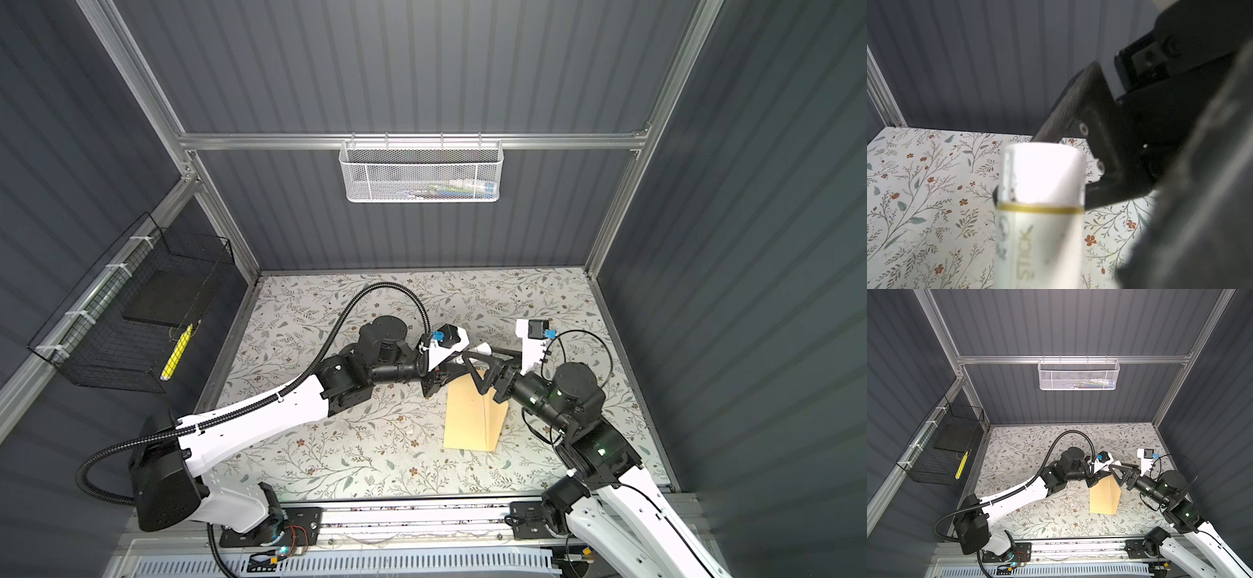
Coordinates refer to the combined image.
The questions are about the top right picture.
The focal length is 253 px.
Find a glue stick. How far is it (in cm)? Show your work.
Pixel: (1038, 254)
Edges: (995, 266), (1081, 268)
Apparent span = √((1081 − 995)² + (268 − 266)²) = 86 px
Physical span ≈ 2.3 cm
Depth = focal length × physical span / apparent span = 253 × 2.3 / 86 = 6.8 cm
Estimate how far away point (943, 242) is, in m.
0.44
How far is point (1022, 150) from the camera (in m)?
0.07
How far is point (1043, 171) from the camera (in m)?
0.06
